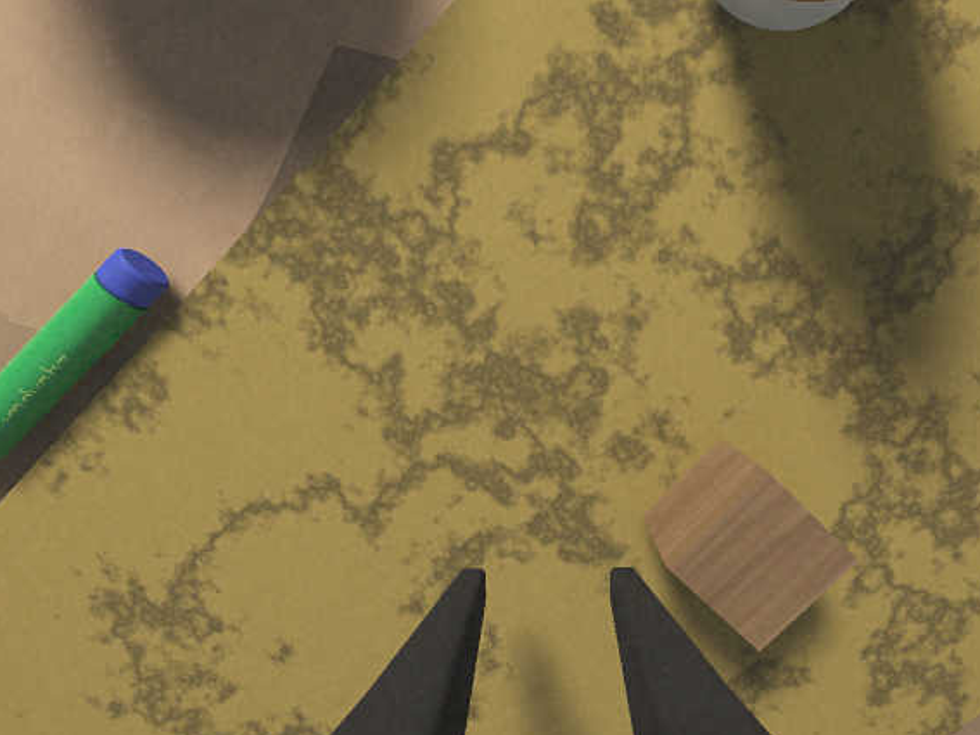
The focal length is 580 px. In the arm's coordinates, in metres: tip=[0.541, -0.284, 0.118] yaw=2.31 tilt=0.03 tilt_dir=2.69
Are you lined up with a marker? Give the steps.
Marker: at (49, 365)
Where the gripper would land: (544, 527)
Offset right in the picture ≈ -0.126 m
Offset up in the picture ≈ 0.050 m
Picture right, in the arm's axes = (cos(yaw), sin(yaw)) = (cos(2.31), sin(2.31)) = (-0.674, 0.739)
Picture up, in the arm's axes = (-sin(yaw), cos(yaw)) = (-0.739, -0.674)
Move = offset right × picture right + offset up × picture up = -0.126 × (-0.674, 0.739) + 0.050 × (-0.739, -0.674) = (0.048, -0.127) m
Goal = tip + move = (0.541, -0.284) + (0.048, -0.127) = (0.589, -0.411) m
Length of the move = √(0.048² + (-0.127)²) = 0.136 m
Lined up (within 0.02 m)? 0.136 ≥ 0.02, so no
